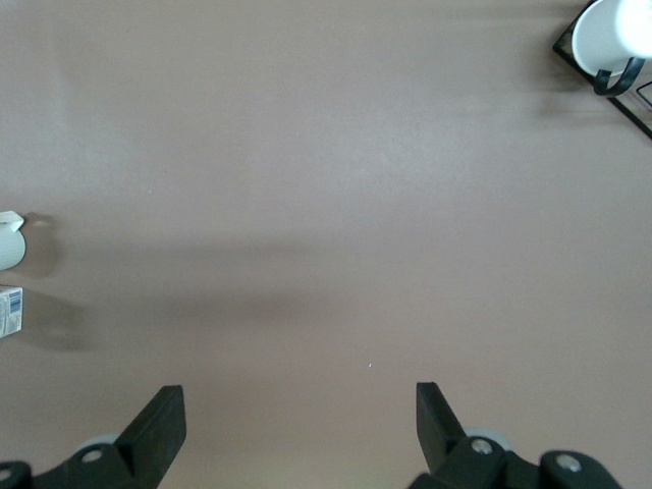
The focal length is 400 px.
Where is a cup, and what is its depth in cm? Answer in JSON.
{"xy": [9, 238], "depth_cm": 59.3}
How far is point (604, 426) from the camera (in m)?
0.653
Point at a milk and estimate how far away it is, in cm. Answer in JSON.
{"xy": [9, 311], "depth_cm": 61.1}
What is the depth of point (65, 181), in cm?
60.8
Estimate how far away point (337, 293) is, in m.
0.628
